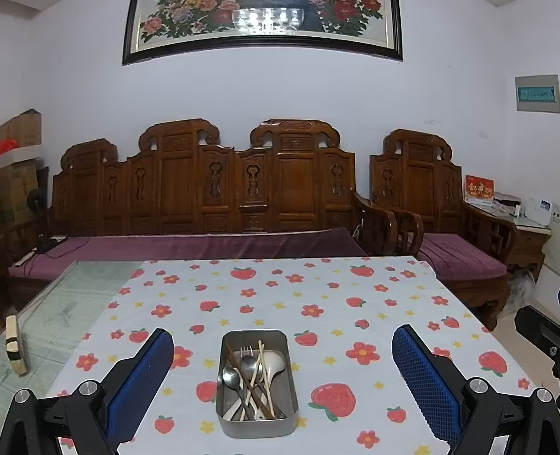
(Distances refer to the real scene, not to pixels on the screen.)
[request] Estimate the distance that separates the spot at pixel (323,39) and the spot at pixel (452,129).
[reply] I get 103 centimeters.
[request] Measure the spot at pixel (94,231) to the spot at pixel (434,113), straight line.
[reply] The distance is about 240 centimeters.
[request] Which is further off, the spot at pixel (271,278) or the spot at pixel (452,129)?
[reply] The spot at pixel (452,129) is further away.
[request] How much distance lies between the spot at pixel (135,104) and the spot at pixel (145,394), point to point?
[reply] approx 185 centimeters
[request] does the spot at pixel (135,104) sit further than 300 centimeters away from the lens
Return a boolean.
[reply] False
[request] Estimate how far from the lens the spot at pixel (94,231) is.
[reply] Maybe 152 centimeters.
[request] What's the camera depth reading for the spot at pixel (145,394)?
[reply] Approximately 8 centimeters.
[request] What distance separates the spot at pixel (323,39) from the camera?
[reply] Roughly 137 centimeters.
